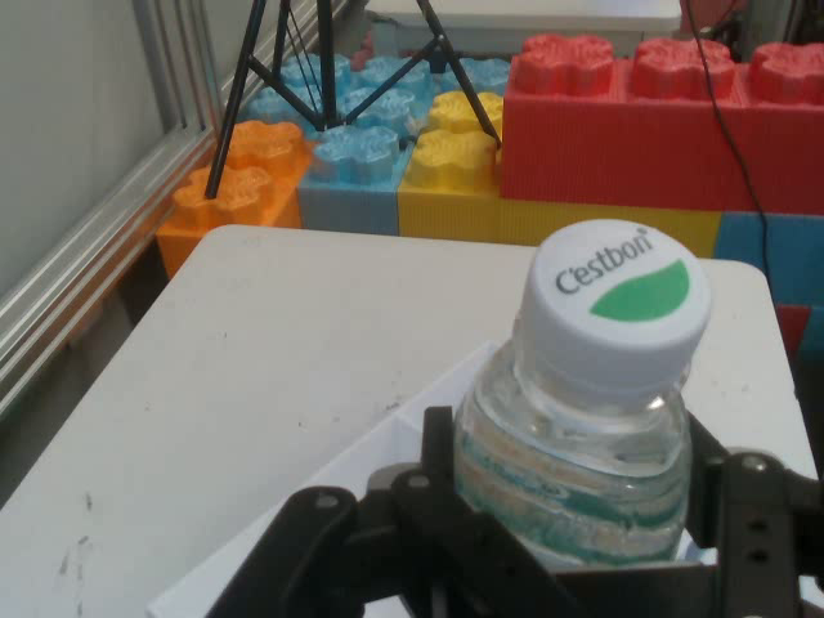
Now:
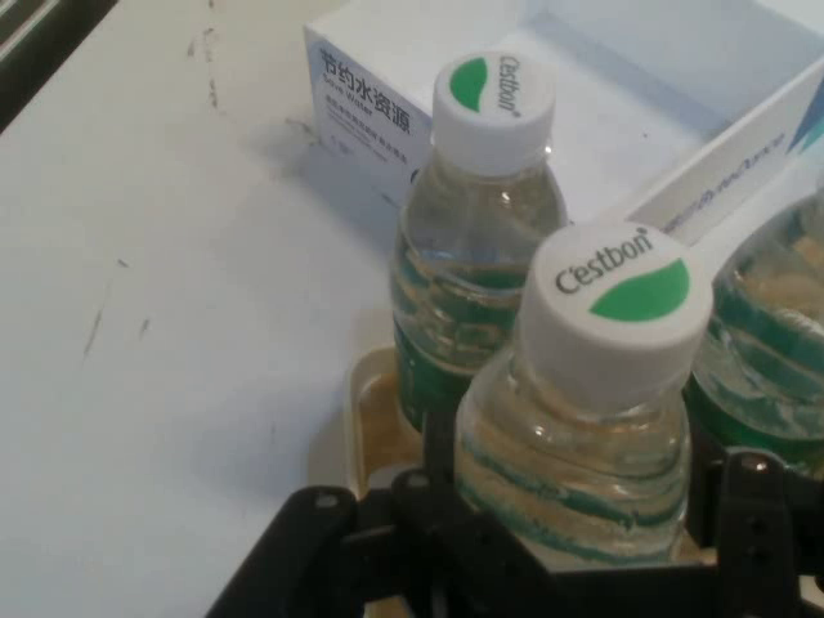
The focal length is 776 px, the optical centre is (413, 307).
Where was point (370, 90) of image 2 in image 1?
out of view
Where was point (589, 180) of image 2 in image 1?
out of view
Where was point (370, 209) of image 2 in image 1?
out of view
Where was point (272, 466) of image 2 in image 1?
out of view
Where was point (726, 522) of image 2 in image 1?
on the gripper
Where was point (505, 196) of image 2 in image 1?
out of view
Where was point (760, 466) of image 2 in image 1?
on the gripper
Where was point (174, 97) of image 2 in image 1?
out of view
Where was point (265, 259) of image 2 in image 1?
out of view
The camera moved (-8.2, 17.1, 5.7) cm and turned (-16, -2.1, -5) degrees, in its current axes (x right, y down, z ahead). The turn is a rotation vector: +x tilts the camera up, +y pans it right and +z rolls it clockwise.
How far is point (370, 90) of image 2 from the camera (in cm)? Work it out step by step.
In image 1: out of view, so can't triangulate
Depth by eye ≈ 38.4 cm
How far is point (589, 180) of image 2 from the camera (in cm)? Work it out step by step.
In image 1: out of view, so can't triangulate
Depth by eye ≈ 44.3 cm
